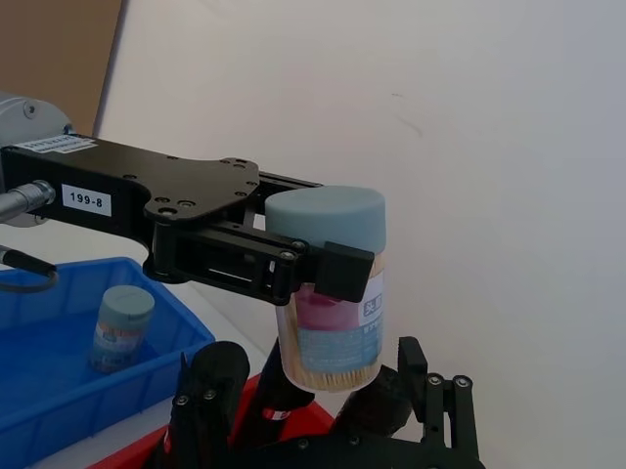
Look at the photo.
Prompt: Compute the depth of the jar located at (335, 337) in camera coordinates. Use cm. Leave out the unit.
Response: 13.9

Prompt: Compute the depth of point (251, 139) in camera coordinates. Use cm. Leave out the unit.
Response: 52.1

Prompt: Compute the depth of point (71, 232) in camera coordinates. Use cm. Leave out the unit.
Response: 60.3

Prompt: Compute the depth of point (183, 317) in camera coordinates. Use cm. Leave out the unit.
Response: 42.3

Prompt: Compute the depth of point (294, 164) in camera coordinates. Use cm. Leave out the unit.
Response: 48.4

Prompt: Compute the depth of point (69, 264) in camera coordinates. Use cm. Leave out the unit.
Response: 41.9

